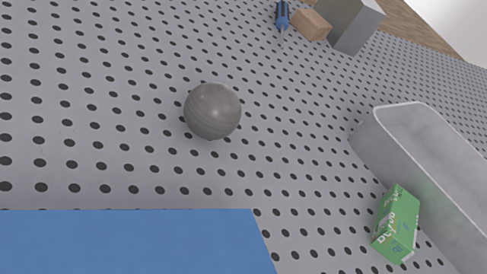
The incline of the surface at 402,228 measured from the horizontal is 0 degrees.
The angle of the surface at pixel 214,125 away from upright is 10 degrees.
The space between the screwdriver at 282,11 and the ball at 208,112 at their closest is 18 cm.
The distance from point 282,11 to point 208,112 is 30 cm.
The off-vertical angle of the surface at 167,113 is 90 degrees.
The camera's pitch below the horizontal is 35 degrees.
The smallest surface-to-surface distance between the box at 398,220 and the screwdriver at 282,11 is 20 cm.
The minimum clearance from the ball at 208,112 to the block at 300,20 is 27 cm.
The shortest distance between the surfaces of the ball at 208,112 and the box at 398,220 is 14 cm.
